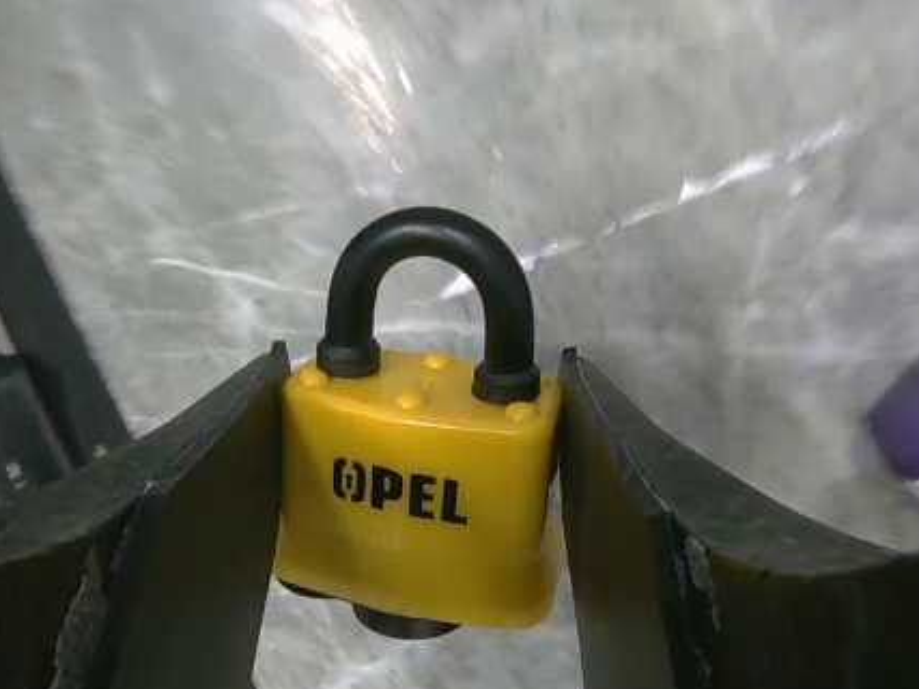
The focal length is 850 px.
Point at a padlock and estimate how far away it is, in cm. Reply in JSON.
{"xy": [420, 461], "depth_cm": 12.1}
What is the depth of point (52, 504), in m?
0.08
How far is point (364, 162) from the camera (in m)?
0.22
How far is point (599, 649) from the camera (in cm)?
10.0
